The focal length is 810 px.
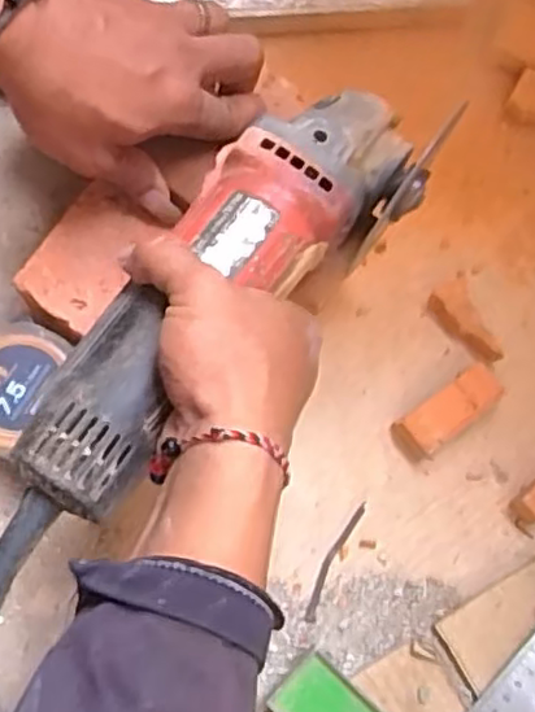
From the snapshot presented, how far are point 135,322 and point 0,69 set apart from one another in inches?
4.85

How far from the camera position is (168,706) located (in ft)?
0.780

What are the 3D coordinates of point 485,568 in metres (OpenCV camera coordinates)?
(0.123, 0.120, 0.452)

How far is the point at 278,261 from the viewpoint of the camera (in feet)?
1.182

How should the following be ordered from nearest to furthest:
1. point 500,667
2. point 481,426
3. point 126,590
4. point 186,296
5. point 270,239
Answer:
point 126,590, point 186,296, point 270,239, point 500,667, point 481,426

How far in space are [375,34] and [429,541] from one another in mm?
322

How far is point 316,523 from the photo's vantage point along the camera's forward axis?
0.451 meters

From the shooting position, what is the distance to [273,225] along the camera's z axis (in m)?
0.360

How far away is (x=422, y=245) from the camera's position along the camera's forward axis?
51.0 cm

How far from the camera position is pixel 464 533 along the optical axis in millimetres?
459

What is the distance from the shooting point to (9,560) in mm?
318

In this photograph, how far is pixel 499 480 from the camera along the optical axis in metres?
0.468

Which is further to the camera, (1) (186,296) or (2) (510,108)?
(2) (510,108)

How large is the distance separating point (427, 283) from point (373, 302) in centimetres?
3.6

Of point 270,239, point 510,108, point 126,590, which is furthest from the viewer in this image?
point 510,108

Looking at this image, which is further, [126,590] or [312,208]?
[312,208]

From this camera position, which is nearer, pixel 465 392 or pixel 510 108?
pixel 465 392

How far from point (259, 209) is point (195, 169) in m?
0.088

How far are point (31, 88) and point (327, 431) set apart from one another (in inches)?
9.23

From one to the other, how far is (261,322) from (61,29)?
15.8cm

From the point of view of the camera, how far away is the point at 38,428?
0.322 metres

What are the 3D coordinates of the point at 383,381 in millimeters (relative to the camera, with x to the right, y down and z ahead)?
(68, 16, 481)

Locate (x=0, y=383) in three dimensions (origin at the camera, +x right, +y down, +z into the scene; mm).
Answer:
(-142, 15, 428)
